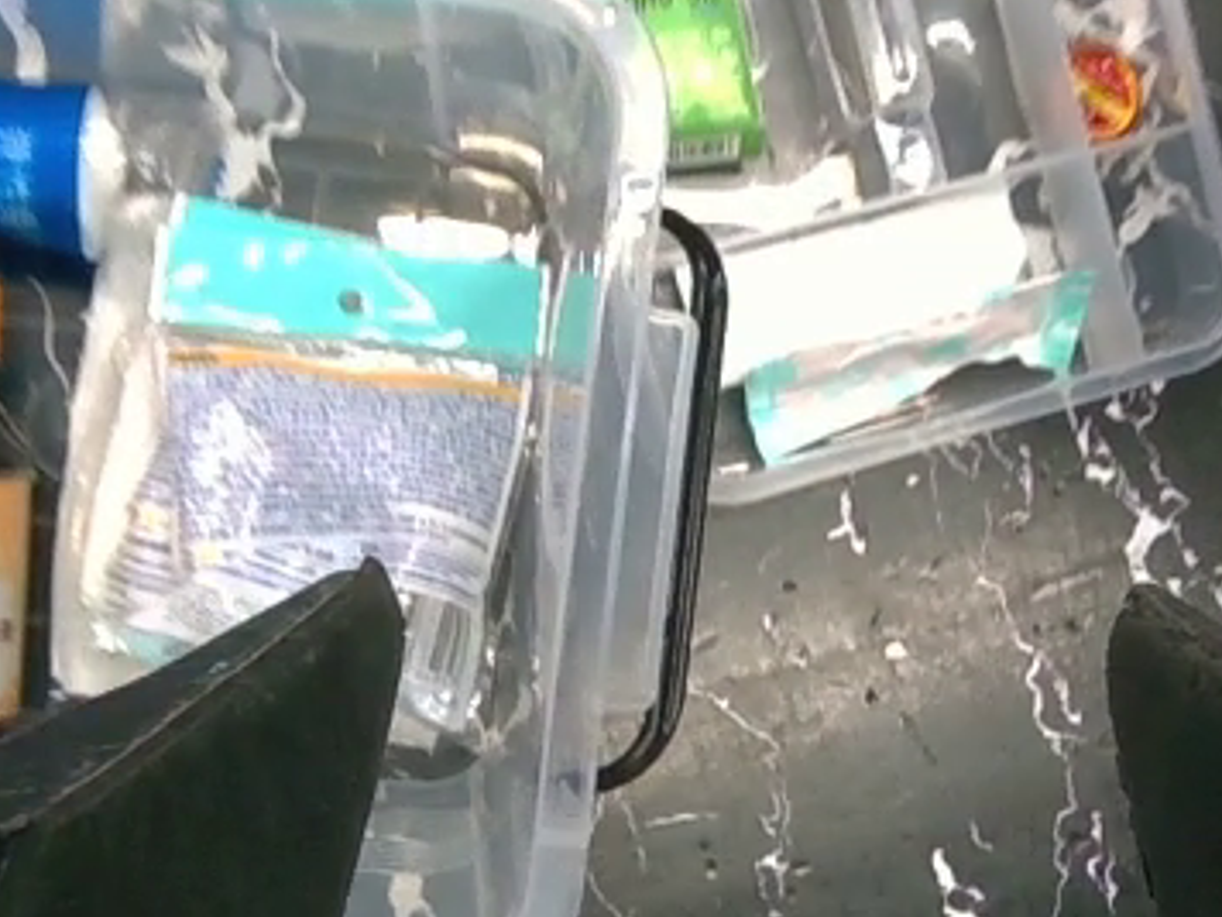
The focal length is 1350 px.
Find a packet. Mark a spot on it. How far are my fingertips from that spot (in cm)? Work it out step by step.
Where the fingertips would meet: at (744, 610), depth ≈ 14.9 cm
Packet: at (300, 396), depth ≈ 26.7 cm
Ahead = object depth - fingertip depth = 26.7 - 14.9 = 11.8 cm
Right of the fingertips ≈ -9.0 cm
Down from the fingertips ≈ -2.7 cm
Straight-line distance = √(ahead² + right² + down²) = √(11.8² + (-9.0)² + (-2.7)²) = 15.1 cm
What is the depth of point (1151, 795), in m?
0.133
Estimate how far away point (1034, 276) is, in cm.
34.6
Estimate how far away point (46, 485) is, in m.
0.295
